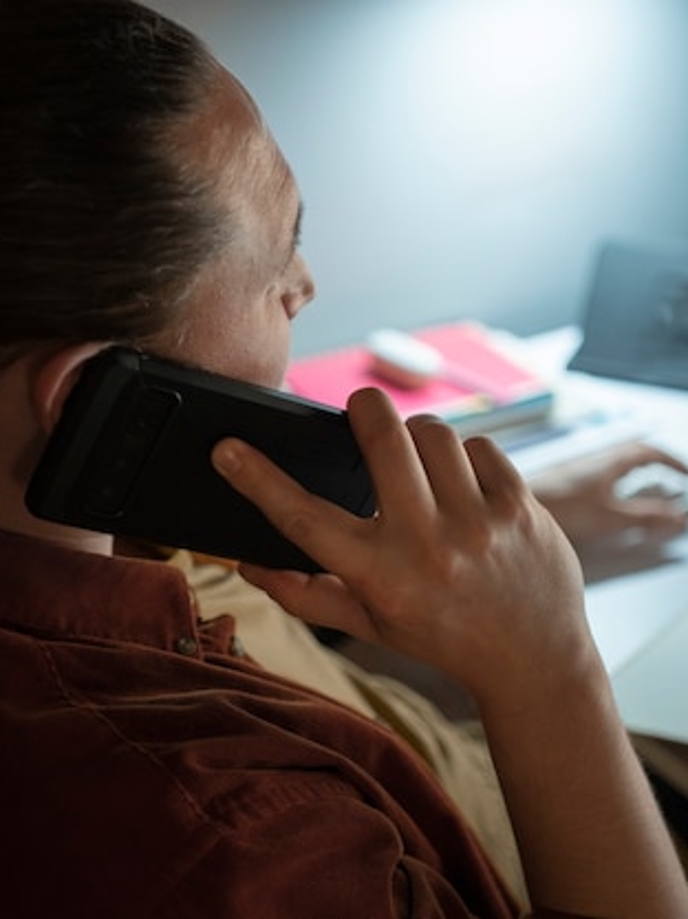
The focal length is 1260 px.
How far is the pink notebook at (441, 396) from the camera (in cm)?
134.0
